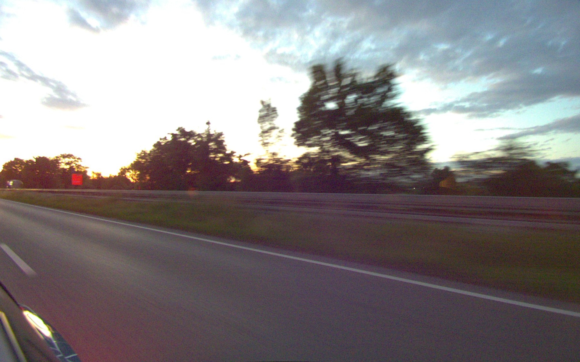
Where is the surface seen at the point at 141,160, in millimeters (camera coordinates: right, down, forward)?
(-21319, -2835, 44652)

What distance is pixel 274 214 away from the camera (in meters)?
10.2

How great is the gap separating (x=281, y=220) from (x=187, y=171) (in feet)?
106

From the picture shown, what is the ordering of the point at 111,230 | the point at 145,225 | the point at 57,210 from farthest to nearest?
the point at 57,210
the point at 145,225
the point at 111,230

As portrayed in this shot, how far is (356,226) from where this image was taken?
7636mm

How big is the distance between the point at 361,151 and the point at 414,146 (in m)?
3.45

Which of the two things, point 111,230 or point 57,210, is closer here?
point 111,230

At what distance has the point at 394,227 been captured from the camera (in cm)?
724

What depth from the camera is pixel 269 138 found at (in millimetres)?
26940

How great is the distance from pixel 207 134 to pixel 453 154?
26174 millimetres

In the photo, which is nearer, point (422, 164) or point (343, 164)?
point (422, 164)

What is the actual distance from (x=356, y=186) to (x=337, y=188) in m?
1.43

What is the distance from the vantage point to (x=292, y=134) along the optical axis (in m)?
26.6

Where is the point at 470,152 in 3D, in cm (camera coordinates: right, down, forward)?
(1171, -167, 1909)

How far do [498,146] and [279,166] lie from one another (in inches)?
638

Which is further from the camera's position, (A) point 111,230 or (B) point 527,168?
(B) point 527,168

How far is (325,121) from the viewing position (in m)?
26.6

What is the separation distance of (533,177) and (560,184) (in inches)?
44.9

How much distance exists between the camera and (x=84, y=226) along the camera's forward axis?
1106cm

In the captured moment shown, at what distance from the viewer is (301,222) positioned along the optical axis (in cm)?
845

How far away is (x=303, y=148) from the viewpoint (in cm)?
2580

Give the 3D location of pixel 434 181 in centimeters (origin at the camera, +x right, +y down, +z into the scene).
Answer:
(945, 9, 1916)

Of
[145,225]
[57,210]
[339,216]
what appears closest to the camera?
[339,216]
